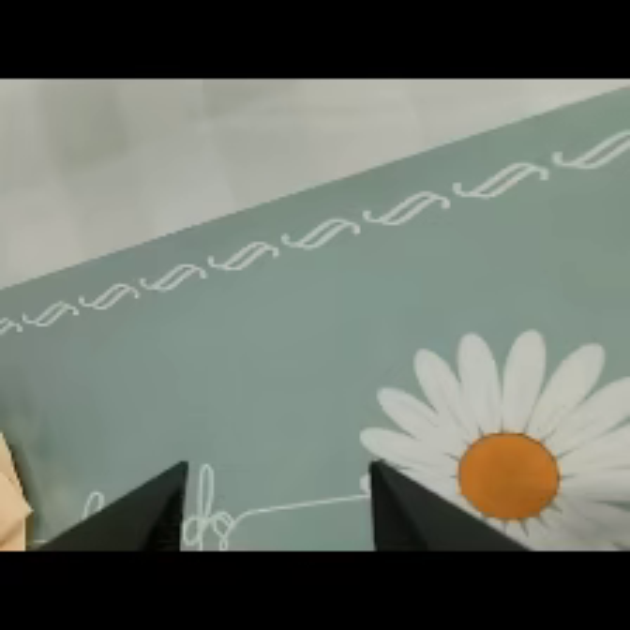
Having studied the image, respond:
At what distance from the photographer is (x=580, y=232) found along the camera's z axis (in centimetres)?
23.3

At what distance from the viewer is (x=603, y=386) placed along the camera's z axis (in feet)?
0.786

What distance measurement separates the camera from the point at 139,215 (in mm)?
291

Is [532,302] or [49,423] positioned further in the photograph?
[49,423]

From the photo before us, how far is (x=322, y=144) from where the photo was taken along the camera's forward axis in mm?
259

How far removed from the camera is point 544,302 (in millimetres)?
241

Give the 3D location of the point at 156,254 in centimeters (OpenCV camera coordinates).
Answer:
(-5.3, -4.3, 29.1)

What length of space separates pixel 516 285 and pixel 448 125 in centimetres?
6.5

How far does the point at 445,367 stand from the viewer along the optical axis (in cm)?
25.7

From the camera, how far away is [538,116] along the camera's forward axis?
0.232 meters

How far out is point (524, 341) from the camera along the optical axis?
24.6cm

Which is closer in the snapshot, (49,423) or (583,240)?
(583,240)

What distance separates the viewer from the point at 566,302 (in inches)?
9.39

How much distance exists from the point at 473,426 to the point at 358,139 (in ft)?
0.402

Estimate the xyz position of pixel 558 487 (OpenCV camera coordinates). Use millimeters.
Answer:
(111, 54, 251)

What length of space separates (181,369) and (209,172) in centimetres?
8.9

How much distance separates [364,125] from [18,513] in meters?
0.261

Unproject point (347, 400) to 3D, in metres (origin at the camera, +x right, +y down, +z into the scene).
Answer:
(0.031, 0.021, 0.274)

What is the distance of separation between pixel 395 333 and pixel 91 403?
15.8 centimetres
